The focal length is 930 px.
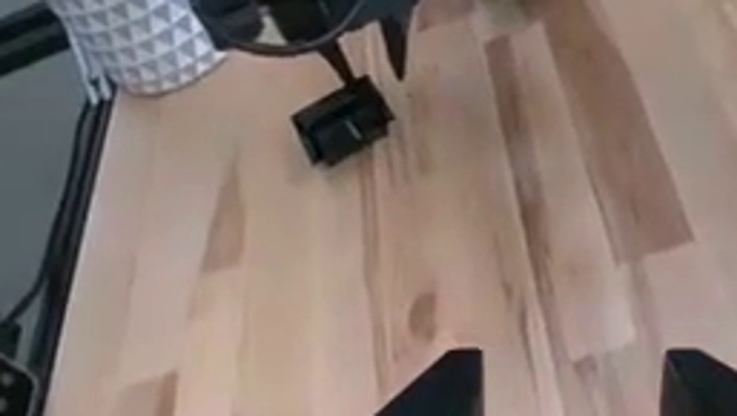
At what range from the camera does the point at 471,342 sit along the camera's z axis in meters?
0.483

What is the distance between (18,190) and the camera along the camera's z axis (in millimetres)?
718

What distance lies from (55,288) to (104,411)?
12.6cm

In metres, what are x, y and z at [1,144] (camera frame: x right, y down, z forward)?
(-0.271, -0.047, 0.742)

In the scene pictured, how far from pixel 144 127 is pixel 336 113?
0.197 m

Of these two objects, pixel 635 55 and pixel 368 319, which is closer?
pixel 368 319

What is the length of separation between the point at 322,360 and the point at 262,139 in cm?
21.2

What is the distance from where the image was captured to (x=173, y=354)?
1.876 ft

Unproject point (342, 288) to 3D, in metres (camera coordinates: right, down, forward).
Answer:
(-0.013, 0.047, 0.548)

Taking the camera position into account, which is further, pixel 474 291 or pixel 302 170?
pixel 302 170

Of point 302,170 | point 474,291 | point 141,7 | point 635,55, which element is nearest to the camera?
point 474,291

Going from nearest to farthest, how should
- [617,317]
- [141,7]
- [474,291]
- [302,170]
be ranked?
[617,317] < [474,291] < [302,170] < [141,7]

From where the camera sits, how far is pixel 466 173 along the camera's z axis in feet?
1.864

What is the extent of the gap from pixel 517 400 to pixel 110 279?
31.5cm

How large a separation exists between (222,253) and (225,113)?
0.146m

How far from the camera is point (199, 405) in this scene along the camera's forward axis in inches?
21.11

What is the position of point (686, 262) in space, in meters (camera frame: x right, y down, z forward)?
(0.162, 0.028, 0.457)

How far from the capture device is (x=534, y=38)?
0.624 meters

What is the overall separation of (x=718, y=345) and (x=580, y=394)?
2.71 inches

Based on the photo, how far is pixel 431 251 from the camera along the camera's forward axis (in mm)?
538

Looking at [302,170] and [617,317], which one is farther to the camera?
[302,170]

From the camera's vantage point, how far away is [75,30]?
29.45 inches

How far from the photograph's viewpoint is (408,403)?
3.54 inches
